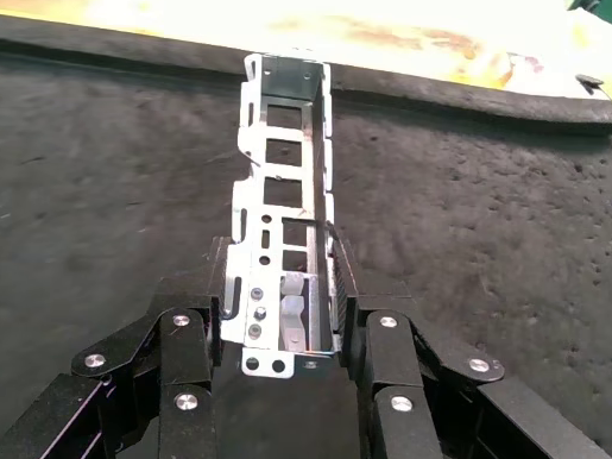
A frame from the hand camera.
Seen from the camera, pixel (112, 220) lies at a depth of 240 millimetres.
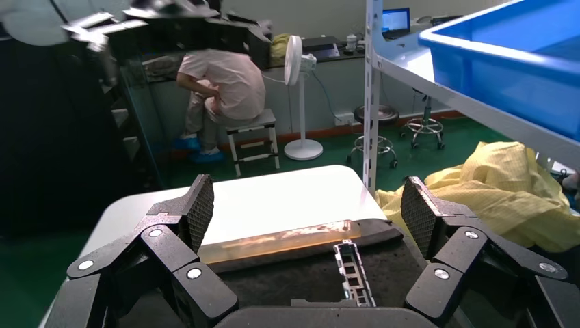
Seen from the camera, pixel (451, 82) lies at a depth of 353 millimetres.
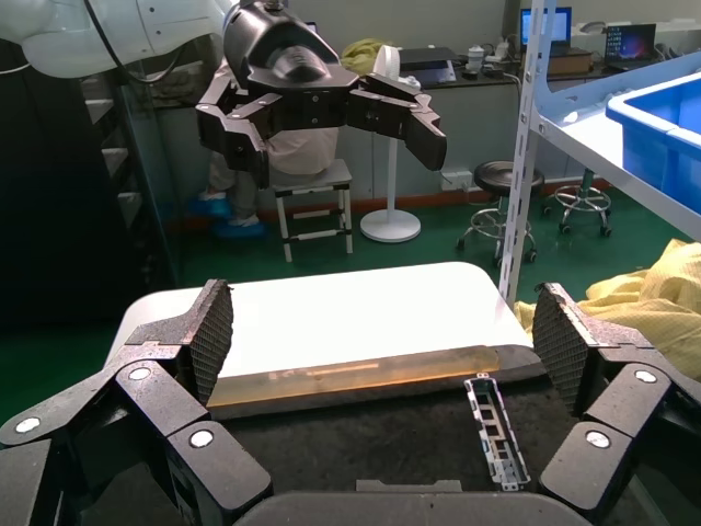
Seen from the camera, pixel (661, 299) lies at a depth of 642 millimetres.
